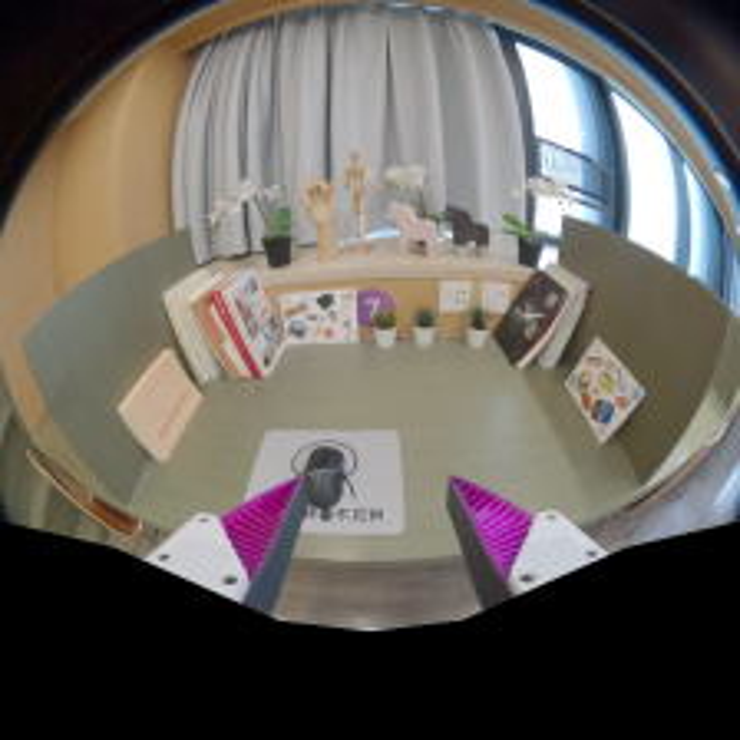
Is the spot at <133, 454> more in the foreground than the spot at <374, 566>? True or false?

False.

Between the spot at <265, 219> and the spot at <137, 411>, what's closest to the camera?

The spot at <137, 411>.

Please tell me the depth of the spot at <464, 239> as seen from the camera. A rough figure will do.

0.72 m.

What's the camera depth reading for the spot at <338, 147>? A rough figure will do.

0.76 m.

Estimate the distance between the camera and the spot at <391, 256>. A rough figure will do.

0.76 m.

